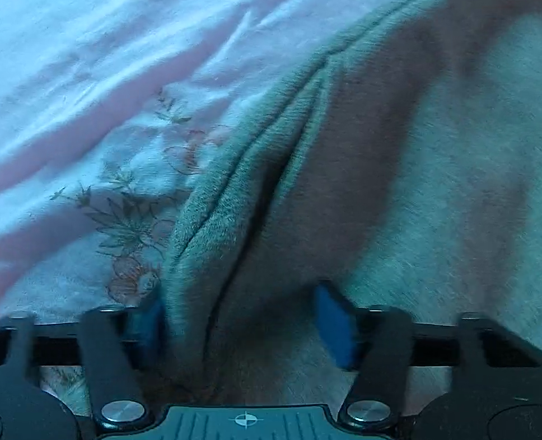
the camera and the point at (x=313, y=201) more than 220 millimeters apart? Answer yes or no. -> no
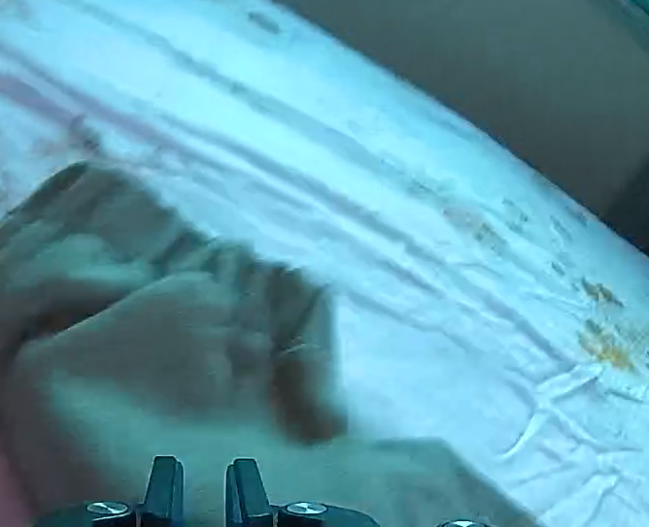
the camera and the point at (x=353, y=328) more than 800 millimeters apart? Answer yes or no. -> no
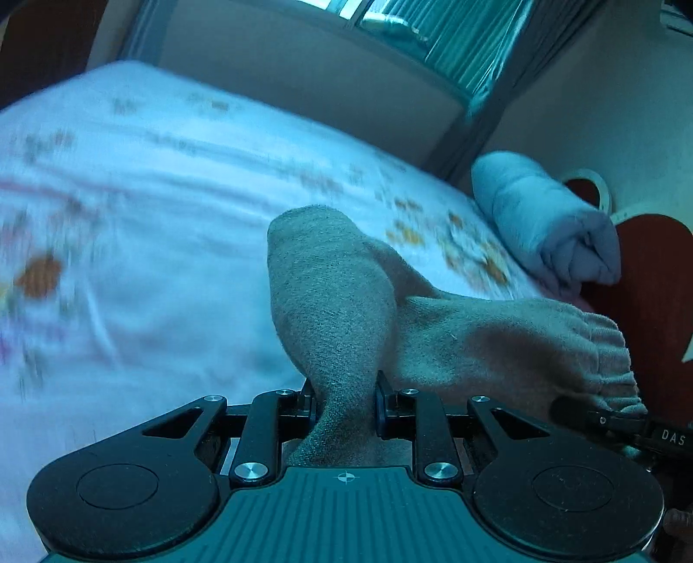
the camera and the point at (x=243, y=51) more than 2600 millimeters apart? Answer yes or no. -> no
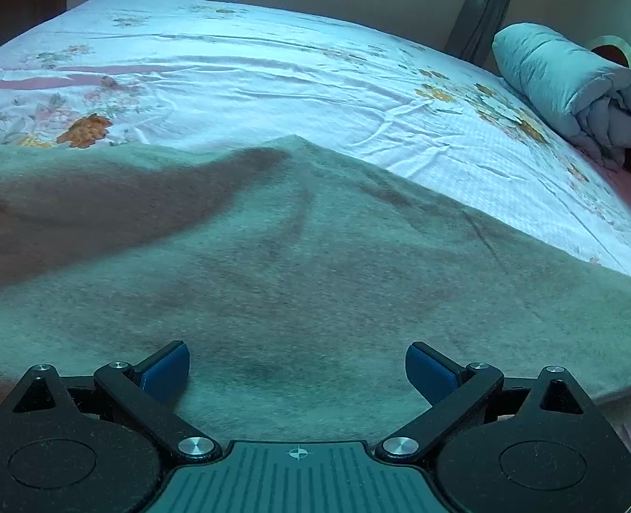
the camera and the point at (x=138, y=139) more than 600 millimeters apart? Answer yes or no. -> no
